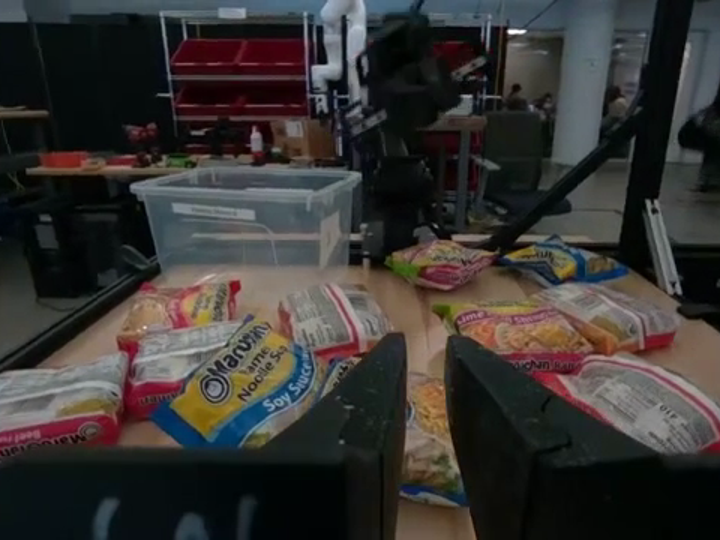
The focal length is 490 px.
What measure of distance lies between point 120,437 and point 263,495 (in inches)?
16.05

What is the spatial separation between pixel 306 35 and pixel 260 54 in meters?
0.458

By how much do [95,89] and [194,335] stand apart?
15.060ft

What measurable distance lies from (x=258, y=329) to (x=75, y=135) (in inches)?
179.67

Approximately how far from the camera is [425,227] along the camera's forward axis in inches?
29.48

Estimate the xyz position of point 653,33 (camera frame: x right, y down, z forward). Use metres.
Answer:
(0.402, -0.324, 0.641)

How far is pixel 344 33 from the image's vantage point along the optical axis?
100.46 inches

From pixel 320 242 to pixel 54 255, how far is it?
2989mm

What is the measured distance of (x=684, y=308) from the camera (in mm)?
579

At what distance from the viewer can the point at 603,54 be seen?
4913 millimetres

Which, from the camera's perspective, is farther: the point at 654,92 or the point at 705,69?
the point at 705,69

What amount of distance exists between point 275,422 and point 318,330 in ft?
0.524

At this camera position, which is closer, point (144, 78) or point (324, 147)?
point (324, 147)

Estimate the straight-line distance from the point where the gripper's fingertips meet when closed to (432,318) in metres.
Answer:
0.483

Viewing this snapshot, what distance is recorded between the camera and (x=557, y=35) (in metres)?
4.908

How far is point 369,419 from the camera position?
67 millimetres

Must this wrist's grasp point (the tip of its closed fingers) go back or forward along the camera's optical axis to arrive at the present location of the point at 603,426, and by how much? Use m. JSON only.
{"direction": "back", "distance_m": 0.046}

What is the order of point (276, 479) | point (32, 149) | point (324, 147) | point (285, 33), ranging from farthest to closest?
point (285, 33), point (32, 149), point (324, 147), point (276, 479)

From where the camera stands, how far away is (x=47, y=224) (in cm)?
294.0

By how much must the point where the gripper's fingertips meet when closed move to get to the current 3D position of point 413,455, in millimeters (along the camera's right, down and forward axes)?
(17, 97, 195)

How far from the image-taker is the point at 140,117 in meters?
4.348

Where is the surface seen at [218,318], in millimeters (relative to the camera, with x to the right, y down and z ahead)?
(-152, 53, 531)

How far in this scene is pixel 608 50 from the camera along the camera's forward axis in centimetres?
490.2

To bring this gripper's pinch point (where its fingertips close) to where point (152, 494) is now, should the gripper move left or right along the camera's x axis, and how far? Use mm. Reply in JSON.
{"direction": "left", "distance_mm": 32}

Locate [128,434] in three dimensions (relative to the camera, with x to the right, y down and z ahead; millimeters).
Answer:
(-182, 129, 389)

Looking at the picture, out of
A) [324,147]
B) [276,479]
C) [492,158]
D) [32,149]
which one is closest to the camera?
[276,479]

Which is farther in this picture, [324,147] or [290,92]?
[290,92]
